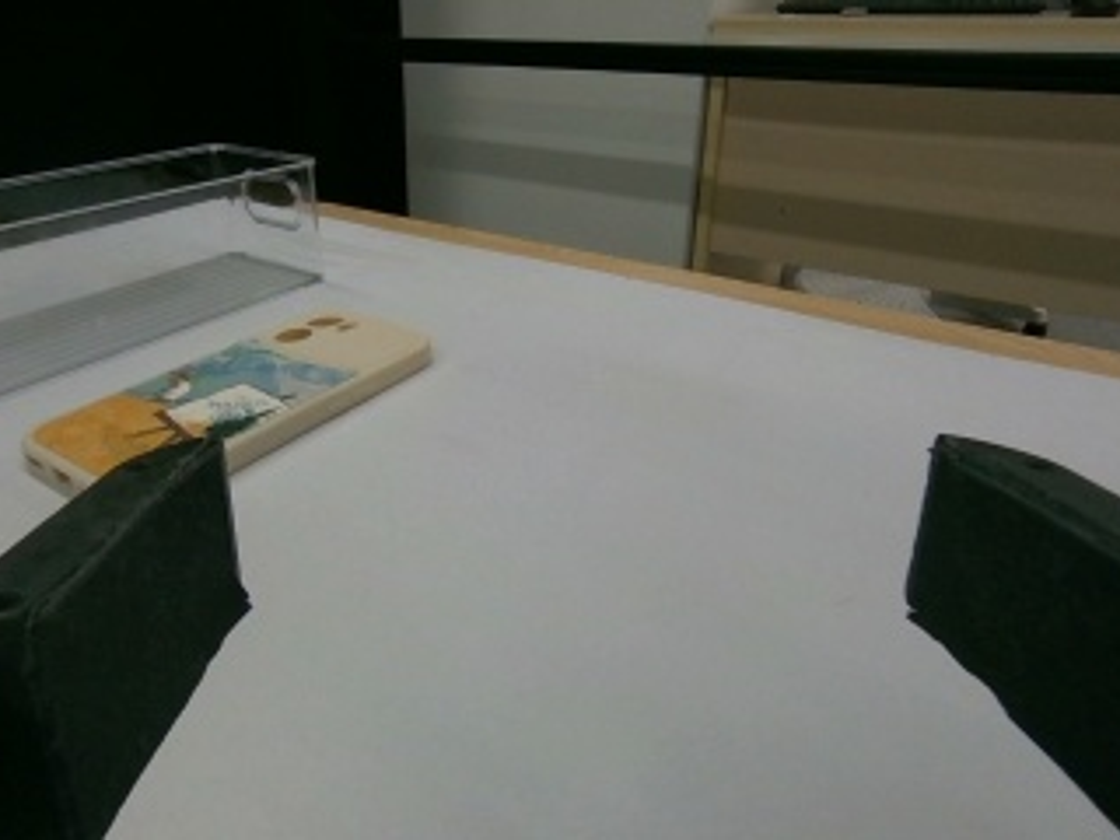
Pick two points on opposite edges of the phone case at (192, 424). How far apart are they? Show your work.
True span ≈ 17.0 cm
Opposite edges: (51, 482), (417, 332)
Apparent span = √((417 − 51)² + (482 − 332)²) = 396 px
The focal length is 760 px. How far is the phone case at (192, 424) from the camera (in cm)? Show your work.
Depth = focal length × true span / apparent span = 760 × 17.0 / 396 = 32.6 cm
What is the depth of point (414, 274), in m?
0.495
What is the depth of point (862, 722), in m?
0.185
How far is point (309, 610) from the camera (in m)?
0.225
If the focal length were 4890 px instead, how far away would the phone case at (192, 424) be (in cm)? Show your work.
Depth = focal length × true span / apparent span = 4890 × 17.0 / 396 = 209.9 cm
